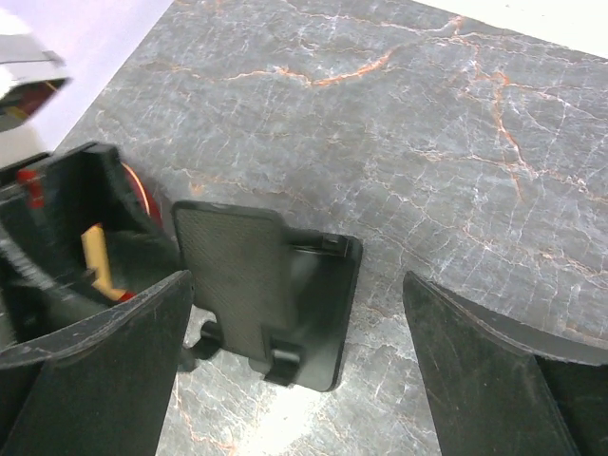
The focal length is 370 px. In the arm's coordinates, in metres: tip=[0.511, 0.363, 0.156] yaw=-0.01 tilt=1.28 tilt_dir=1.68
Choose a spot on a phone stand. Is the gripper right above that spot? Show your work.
Phone stand: at (242, 275)
Where the gripper would land: (369, 325)
Gap right in the picture ≈ -0.044 m
Gap up in the picture ≈ 0.016 m
Picture right, in the arm's axes = (cos(yaw), sin(yaw)) = (cos(-0.01), sin(-0.01)) = (1.000, -0.010)
Picture up, in the arm's axes = (-sin(yaw), cos(yaw)) = (0.010, 1.000)
Move = gap right · picture right + gap up · picture up = -0.044 · (1.000, -0.010) + 0.016 · (0.010, 1.000) = (-0.044, 0.016) m
Goal = tip + move = (0.511, 0.363) + (-0.044, 0.016) = (0.467, 0.379) m
Distance to move = √((-0.044)² + 0.016²) = 0.047 m
Lined up (within 0.02 m)? 0.047 ≥ 0.02, so no
